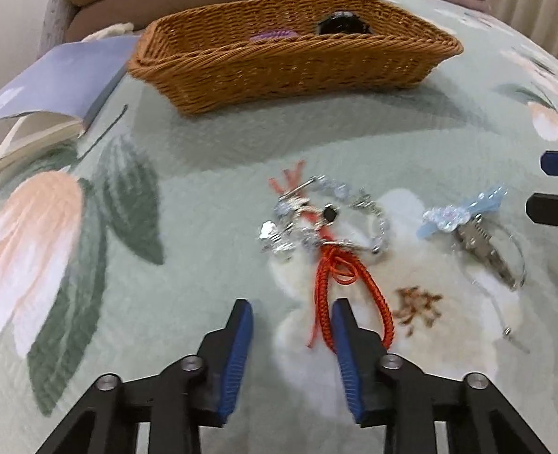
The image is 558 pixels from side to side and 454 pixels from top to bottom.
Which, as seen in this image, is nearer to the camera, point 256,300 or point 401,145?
point 256,300

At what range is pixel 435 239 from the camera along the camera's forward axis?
5.84 inches

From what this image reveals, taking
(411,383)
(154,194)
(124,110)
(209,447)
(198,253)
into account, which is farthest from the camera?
(124,110)

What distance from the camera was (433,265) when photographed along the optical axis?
0.14m

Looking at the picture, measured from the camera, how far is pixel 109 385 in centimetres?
6.3

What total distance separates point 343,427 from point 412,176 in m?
0.15

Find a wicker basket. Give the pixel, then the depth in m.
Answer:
(295, 53), 0.168 m

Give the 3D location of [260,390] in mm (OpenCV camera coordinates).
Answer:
(-9, 69, 109)

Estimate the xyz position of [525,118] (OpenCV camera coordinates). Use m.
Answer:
(0.298, -0.136, 0.236)

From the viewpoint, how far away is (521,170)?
0.597 ft

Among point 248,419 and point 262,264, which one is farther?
point 262,264

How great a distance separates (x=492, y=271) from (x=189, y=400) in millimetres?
166

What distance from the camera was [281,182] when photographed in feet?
0.57

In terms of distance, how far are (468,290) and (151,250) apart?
0.580 ft

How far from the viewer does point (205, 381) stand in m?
0.07

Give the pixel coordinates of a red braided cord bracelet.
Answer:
(332,286)

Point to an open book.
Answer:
(51, 85)

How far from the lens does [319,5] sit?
282 mm

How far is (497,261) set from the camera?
13.7 cm

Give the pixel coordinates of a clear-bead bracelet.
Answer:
(324, 216)

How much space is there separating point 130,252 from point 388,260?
0.14 m
